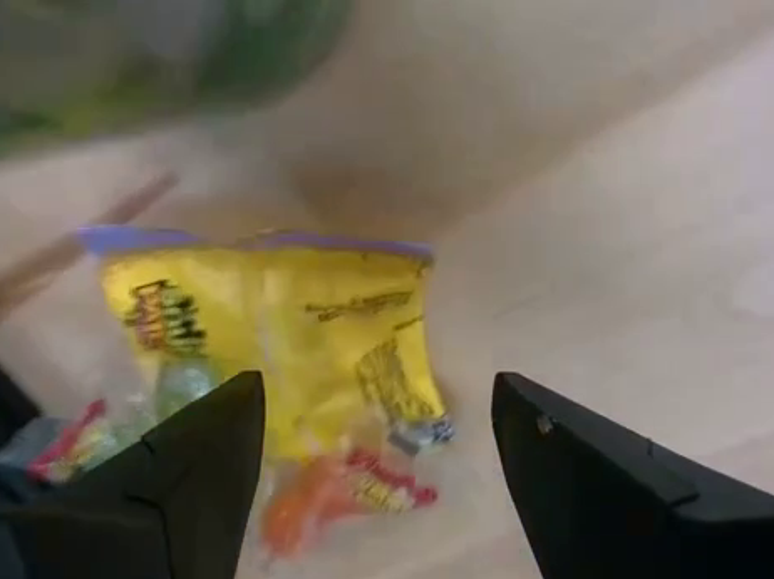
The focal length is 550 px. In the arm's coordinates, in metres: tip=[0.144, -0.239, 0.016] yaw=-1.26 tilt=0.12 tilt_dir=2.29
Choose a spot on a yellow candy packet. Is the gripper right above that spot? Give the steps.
Yellow candy packet: at (273, 342)
Where the gripper would land: (388, 347)
Gap right in the picture ~ -0.028 m
Gap up in the picture ~ 0.003 m
Picture right, in the arm's axes = (cos(yaw), sin(yaw)) = (cos(-1.26), sin(-1.26)) = (0.306, -0.952)
Picture up, in the arm's axes = (-sin(yaw), cos(yaw)) = (0.952, 0.306)
Move = gap right * picture right + gap up * picture up = -0.028 * (0.306, -0.952) + 0.003 * (0.952, 0.306) = (-0.006, 0.028) m
Target = tip + move = (0.144, -0.239) + (-0.006, 0.028) = (0.138, -0.211) m
Distance to move = sqrt((-0.006)**2 + 0.028**2) = 0.029 m
Lined up (within 0.02 m)? 0.029 >= 0.02, so no
